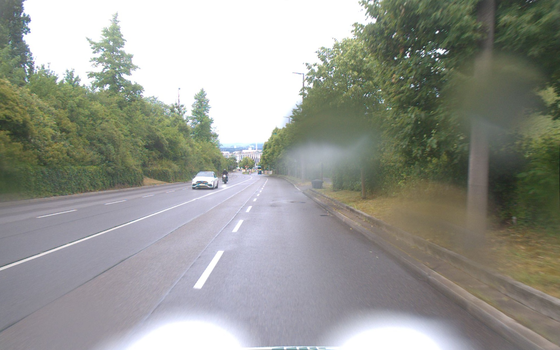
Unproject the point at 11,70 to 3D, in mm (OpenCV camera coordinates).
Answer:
(-16594, -5885, 28651)

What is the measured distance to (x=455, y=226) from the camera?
9.78m

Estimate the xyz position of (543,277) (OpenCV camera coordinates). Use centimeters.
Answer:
(295, 114, 537)

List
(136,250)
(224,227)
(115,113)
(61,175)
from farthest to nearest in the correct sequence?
1. (115,113)
2. (61,175)
3. (224,227)
4. (136,250)

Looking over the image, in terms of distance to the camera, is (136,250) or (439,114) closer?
(439,114)

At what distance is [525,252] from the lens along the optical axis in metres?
6.54

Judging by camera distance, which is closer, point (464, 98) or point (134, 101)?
point (464, 98)

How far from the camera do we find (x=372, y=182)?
2112cm

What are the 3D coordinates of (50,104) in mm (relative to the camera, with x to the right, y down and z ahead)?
(-14338, -3962, 28774)

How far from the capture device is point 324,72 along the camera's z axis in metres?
18.5

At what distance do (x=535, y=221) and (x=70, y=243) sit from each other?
9.11m

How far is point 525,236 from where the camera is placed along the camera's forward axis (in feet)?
25.1

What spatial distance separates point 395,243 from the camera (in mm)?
9580

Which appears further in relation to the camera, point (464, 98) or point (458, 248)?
point (464, 98)

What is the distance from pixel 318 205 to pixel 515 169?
13182mm

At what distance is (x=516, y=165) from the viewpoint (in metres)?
9.18

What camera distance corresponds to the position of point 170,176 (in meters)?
51.4

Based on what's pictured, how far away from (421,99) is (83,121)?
93.5 ft

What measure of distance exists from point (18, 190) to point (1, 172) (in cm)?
158

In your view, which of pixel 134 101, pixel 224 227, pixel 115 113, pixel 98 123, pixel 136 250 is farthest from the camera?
pixel 134 101

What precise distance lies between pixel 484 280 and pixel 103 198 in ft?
76.3

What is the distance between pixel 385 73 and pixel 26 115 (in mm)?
19247

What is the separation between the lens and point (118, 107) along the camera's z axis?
41.8 metres
